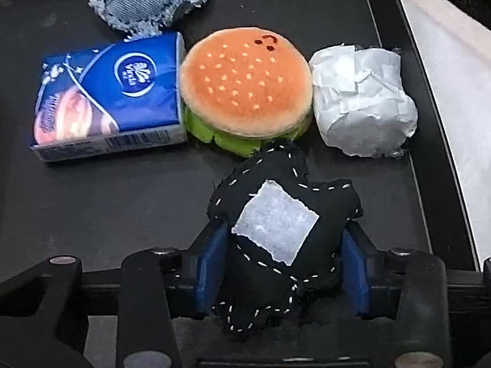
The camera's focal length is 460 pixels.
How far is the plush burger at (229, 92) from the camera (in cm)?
18.3
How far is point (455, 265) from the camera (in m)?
0.151
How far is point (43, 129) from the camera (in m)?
0.182
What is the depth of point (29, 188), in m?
0.189
